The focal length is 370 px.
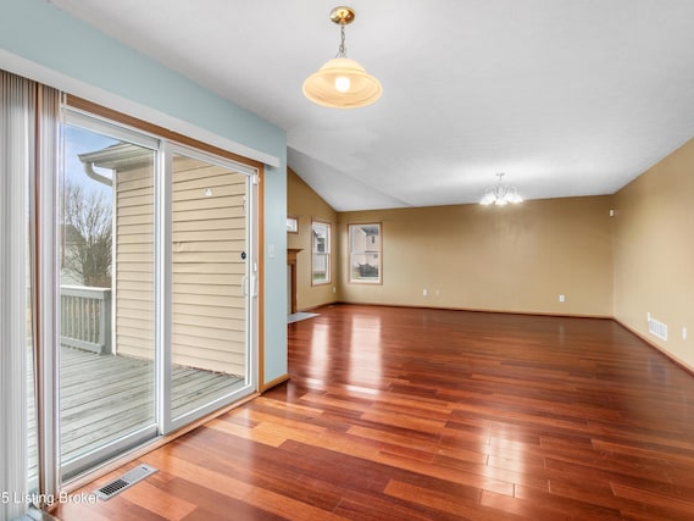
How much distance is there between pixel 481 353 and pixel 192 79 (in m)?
3.98

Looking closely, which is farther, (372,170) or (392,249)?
(392,249)

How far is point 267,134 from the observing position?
10.5 ft

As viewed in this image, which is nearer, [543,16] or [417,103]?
[543,16]

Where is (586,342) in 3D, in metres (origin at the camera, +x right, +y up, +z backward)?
(3.22, -1.10, -4.88)

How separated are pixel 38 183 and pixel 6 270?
403 millimetres

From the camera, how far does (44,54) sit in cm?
174

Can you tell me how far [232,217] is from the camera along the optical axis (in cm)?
315

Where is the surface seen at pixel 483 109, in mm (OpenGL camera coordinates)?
(1102, 1219, -2941)

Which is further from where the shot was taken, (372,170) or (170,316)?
(372,170)

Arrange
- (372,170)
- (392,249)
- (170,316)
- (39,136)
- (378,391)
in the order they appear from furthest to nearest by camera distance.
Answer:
(392,249) > (372,170) > (378,391) > (170,316) > (39,136)

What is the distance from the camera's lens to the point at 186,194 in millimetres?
2787

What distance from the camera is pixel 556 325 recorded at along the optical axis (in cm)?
612

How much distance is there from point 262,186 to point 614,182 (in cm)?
548

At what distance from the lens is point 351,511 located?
1683mm

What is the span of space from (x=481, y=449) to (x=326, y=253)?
22.1 ft

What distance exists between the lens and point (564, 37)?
6.42 feet

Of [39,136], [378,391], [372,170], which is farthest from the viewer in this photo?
[372,170]

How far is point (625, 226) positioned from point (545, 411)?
4.66 metres

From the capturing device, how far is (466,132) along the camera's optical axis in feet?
11.5

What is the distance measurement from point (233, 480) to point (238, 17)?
236 cm

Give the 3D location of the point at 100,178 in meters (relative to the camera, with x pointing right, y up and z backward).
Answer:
(-1.44, 0.48, -2.18)

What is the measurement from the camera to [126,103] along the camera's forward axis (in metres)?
2.07
